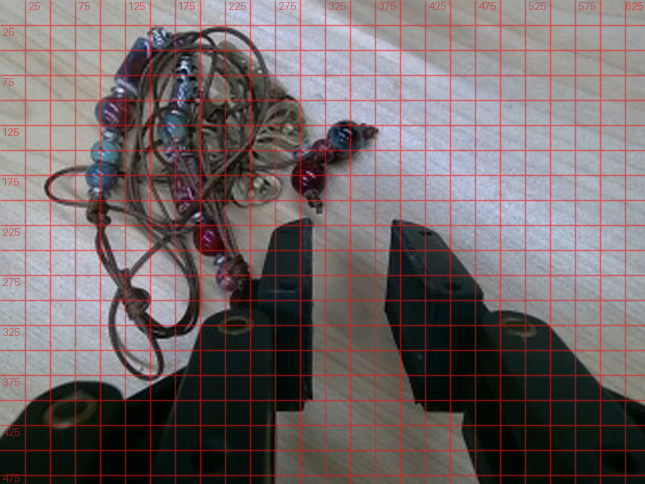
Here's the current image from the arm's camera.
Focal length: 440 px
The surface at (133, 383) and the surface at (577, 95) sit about 0.150 meters from each other.
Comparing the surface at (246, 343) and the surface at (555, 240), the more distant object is the surface at (555, 240).
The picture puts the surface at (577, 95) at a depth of 0.128 meters.
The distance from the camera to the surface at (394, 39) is 0.130 meters.
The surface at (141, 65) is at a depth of 0.122 meters.
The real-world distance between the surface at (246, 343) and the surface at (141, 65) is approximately 0.095 meters.
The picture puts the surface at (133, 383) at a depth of 0.119 meters.
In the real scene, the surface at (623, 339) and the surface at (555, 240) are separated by 0.032 meters, point to point.
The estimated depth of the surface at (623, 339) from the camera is 0.120 meters.
